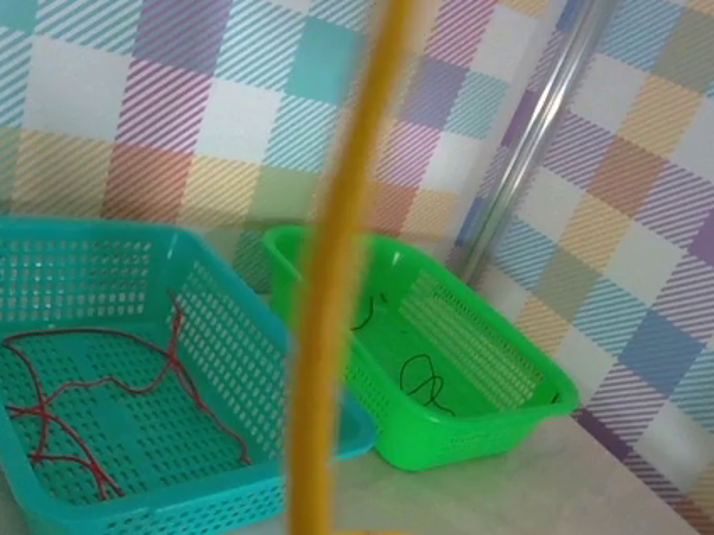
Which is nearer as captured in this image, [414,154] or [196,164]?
[196,164]

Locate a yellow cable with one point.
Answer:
[328,335]

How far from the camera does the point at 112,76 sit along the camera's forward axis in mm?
659

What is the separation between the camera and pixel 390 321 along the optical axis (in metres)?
0.92

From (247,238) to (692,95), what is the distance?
1.963ft

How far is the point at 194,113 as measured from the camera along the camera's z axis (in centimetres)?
72.5

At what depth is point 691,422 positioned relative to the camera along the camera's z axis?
2.718ft

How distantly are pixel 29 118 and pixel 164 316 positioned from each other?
8.97 inches

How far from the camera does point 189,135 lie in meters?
0.73

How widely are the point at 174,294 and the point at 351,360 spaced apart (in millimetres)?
200

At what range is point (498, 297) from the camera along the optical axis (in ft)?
3.54

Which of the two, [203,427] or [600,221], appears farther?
[600,221]

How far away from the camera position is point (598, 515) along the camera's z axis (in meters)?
0.69

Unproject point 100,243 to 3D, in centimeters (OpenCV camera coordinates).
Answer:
(-24.9, -2.2, 64.9)

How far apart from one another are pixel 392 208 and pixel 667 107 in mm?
389

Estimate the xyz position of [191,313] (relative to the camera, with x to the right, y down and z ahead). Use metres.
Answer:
(-0.167, 0.047, 0.673)

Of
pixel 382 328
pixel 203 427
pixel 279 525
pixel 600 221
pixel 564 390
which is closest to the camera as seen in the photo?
pixel 279 525

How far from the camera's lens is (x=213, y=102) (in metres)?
0.73
